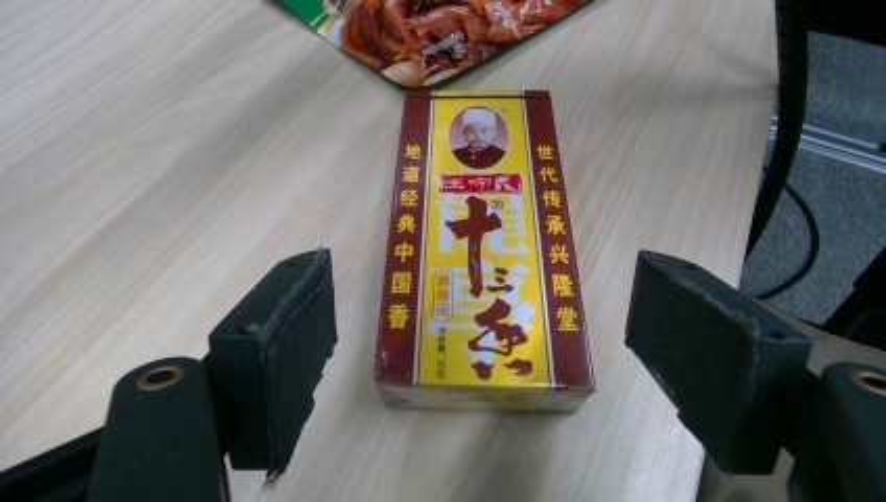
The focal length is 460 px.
<question>Jaw opening for the box at 481,350? Reply in plain English.</question>
<answer>The box at 481,350 is approximately 5.7cm in width.</answer>
<question>distance from camera to the box at 481,350? Reply in plain English.</question>
<answer>Along the camera's viewing axis, the box at 481,350 is 12.2cm out.</answer>
